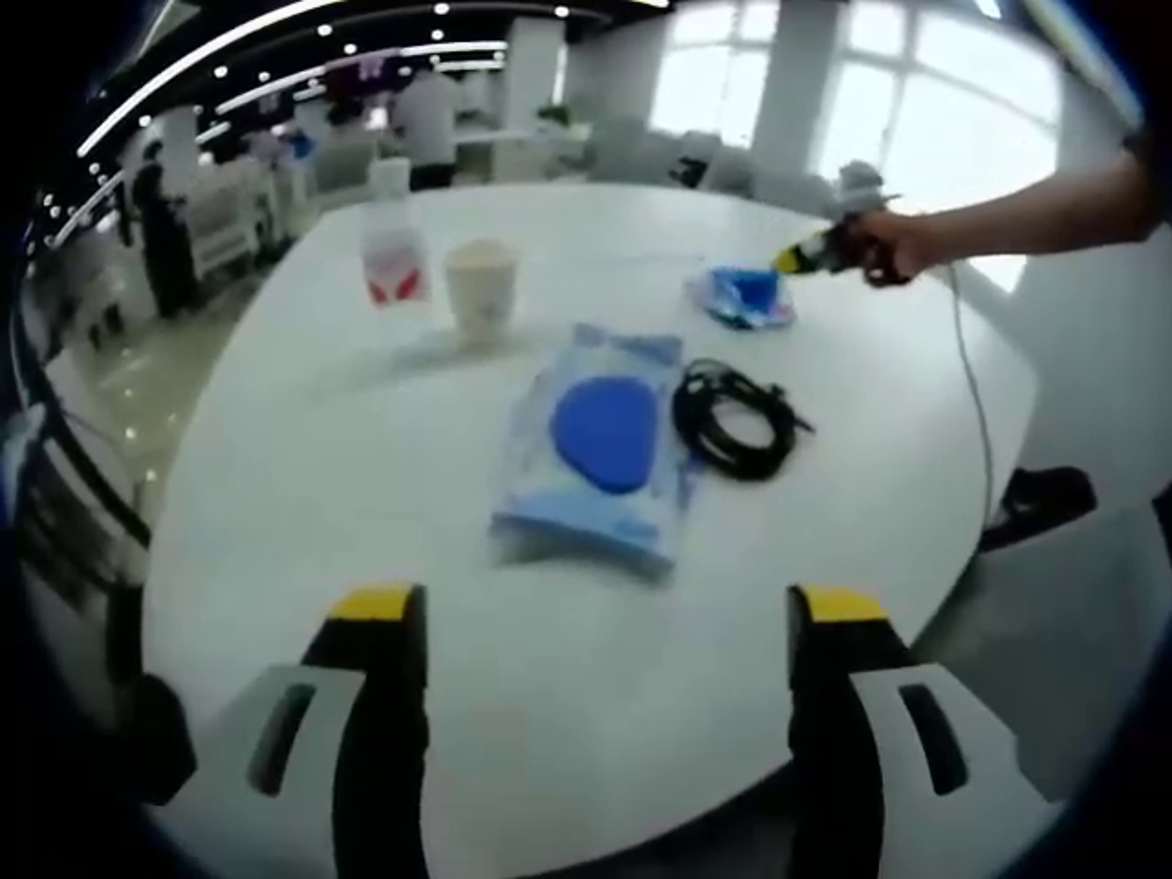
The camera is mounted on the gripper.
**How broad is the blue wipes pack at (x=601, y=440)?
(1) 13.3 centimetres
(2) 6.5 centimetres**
1

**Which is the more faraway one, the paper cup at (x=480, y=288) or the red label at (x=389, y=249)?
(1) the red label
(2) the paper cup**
2

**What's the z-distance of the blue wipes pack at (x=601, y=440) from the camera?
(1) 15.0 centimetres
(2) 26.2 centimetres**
2

